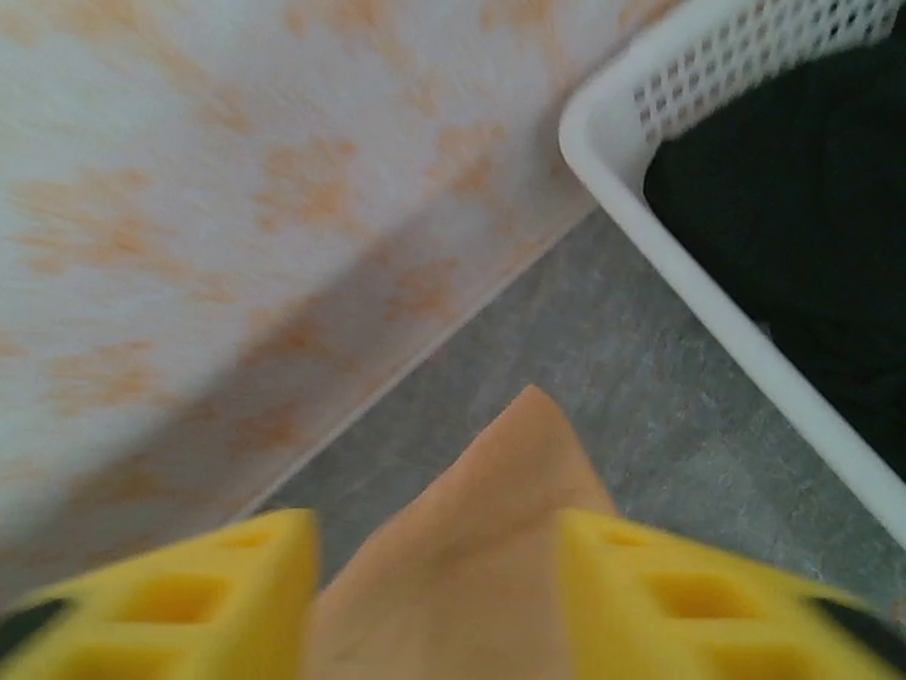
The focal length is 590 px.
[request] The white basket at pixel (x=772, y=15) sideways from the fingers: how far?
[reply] Right: 17.2 centimetres
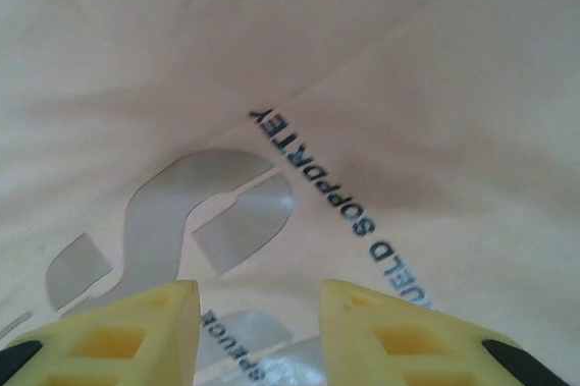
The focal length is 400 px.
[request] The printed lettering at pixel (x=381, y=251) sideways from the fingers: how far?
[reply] Right: 3.5 centimetres
